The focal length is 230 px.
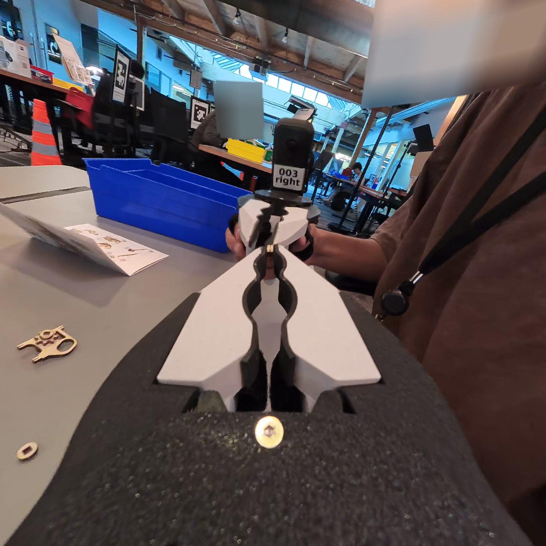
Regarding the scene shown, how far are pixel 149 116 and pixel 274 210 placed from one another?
3784 millimetres

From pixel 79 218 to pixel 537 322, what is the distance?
2.047 ft

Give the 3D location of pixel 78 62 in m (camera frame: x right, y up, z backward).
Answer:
(-2.489, 2.700, -2.937)

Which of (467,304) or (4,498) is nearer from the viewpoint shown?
(4,498)

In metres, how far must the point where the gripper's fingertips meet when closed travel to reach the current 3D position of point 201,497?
0.12

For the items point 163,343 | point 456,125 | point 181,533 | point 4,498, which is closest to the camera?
point 181,533

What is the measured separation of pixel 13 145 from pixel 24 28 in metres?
3.64

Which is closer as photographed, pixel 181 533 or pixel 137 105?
pixel 181 533

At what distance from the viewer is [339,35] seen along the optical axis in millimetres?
3208

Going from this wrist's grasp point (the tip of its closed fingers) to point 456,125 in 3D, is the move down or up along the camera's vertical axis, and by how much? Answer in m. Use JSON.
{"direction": "up", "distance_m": 0.176}

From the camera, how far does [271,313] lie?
0.35 m

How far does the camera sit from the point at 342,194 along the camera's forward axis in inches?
194.56

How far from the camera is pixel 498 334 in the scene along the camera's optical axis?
0.604ft

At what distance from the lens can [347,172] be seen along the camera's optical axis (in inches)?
191.83

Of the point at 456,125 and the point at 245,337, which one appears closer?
the point at 245,337

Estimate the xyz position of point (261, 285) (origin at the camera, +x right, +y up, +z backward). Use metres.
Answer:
(-0.020, -0.022, -0.412)

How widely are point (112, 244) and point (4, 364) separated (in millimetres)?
232

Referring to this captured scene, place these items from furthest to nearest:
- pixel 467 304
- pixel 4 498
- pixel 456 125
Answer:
pixel 456 125, pixel 467 304, pixel 4 498

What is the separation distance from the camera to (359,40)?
10.506 feet

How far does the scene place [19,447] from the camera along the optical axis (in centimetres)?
14.7

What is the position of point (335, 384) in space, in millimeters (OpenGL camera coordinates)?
(17, -31, -63)

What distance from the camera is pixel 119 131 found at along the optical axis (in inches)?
101.69

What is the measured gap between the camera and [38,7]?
433.1 centimetres

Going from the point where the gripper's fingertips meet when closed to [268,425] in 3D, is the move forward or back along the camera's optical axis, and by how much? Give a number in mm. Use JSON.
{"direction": "back", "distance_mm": 101}

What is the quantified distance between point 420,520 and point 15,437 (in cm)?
23.4

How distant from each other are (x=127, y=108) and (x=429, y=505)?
142.64 inches

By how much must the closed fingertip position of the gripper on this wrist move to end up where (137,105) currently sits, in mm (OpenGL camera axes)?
(-1600, 1968, -2552)
